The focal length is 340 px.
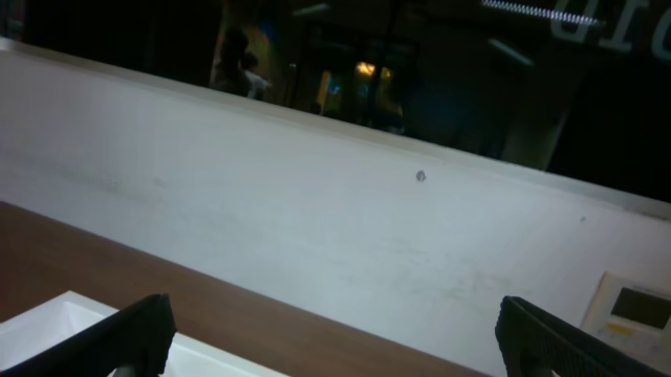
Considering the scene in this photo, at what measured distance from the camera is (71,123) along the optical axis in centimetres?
76.9

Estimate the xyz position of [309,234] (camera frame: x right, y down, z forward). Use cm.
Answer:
(-4.5, 9.3, 67.7)

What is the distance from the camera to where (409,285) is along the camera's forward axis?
64.8 centimetres

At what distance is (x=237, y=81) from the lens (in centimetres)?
70.0

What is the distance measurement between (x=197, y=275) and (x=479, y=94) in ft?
2.184

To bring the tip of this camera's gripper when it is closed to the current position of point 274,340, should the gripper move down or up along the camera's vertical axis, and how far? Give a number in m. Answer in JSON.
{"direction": "down", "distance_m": 0.231}

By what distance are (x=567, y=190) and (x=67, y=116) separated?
1035 millimetres

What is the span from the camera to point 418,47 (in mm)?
622

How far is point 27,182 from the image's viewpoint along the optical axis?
0.808 meters

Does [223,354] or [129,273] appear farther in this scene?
[129,273]

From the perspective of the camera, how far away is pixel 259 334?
23.32 inches

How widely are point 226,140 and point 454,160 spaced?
44.3cm

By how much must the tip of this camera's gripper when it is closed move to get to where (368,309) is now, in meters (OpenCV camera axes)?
(0.072, 0.207, 0.577)

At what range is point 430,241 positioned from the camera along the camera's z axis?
2.058ft

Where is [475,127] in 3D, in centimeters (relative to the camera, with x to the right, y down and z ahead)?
(26.0, -10.9, 61.6)

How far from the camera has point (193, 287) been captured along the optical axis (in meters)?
0.680

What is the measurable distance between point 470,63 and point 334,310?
53.6 centimetres

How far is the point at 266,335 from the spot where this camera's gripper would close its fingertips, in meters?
0.560

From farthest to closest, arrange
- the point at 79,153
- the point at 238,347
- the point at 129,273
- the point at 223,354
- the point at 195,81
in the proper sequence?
the point at 79,153 → the point at 195,81 → the point at 129,273 → the point at 238,347 → the point at 223,354

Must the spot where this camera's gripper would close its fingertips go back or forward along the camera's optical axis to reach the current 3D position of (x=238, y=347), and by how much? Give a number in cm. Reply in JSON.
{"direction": "forward", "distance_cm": 45.4}

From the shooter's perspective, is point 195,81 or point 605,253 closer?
point 605,253

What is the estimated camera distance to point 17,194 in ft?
2.681

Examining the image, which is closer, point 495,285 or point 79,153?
point 495,285

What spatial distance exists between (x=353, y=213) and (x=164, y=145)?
43.2 centimetres

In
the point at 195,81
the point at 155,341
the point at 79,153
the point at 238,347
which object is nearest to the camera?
the point at 155,341

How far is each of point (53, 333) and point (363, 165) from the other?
541mm

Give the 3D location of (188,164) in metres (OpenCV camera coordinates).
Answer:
(-0.305, -0.047, 0.718)
